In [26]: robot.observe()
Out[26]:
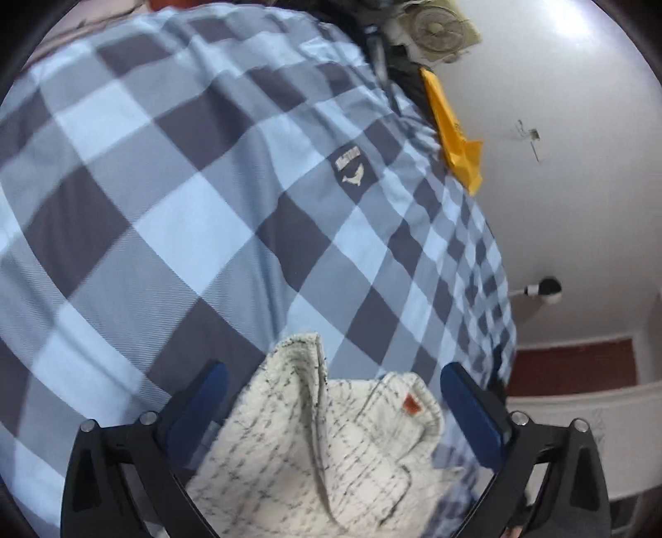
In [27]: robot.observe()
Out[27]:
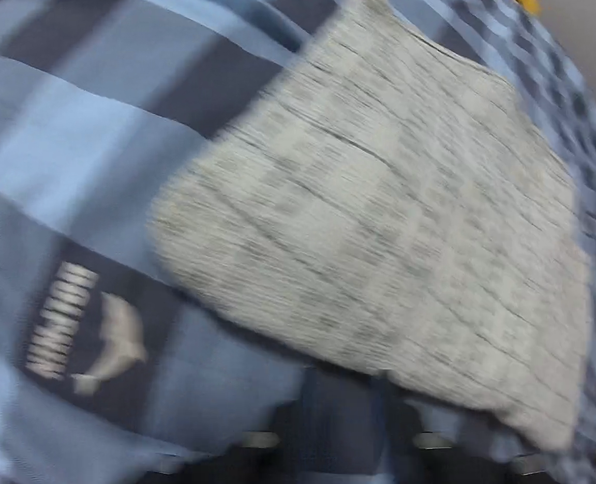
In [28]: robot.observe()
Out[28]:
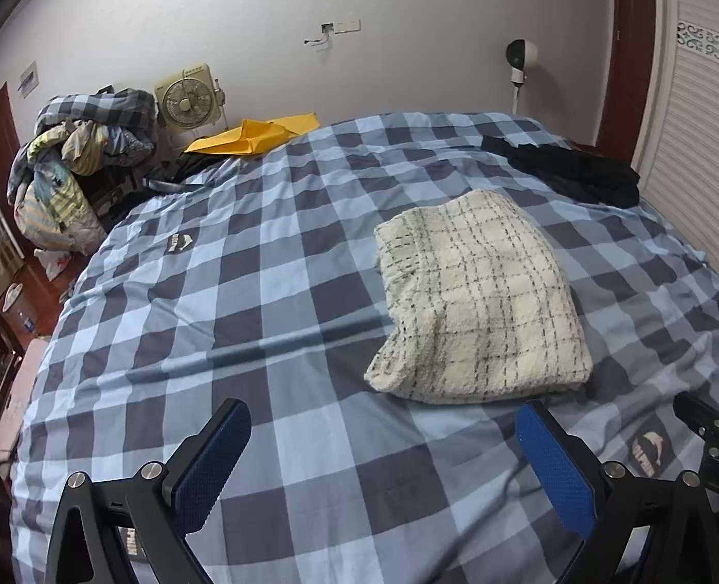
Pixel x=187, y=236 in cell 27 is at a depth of 14.1 cm.
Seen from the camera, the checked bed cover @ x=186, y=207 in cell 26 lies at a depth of 17.2 cm.
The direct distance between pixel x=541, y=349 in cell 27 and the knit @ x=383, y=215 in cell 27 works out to 26.4 cm.
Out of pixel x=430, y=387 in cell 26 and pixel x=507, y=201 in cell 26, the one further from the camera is pixel x=507, y=201 in cell 26.
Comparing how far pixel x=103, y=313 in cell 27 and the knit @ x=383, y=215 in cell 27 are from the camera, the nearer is pixel x=103, y=313 in cell 27.
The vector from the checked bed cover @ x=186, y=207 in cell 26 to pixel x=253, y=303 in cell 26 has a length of 9.8 cm.
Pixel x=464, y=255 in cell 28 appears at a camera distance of 37.6 cm.
